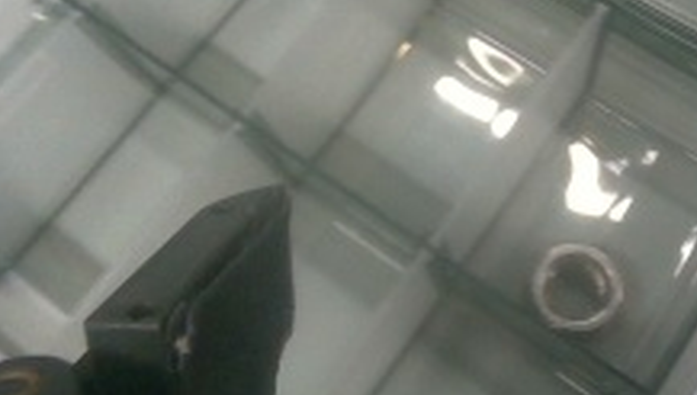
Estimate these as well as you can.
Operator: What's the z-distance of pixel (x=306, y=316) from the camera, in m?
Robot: 0.176 m, roughly.
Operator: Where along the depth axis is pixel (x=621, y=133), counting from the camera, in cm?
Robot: Maybe 17.0 cm.
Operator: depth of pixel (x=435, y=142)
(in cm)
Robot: Roughly 18.1 cm from the viewpoint.
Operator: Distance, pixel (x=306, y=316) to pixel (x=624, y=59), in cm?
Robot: My estimate is 9.7 cm.
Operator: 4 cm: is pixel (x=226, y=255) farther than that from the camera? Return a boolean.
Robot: True
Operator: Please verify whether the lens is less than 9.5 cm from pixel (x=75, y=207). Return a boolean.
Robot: False
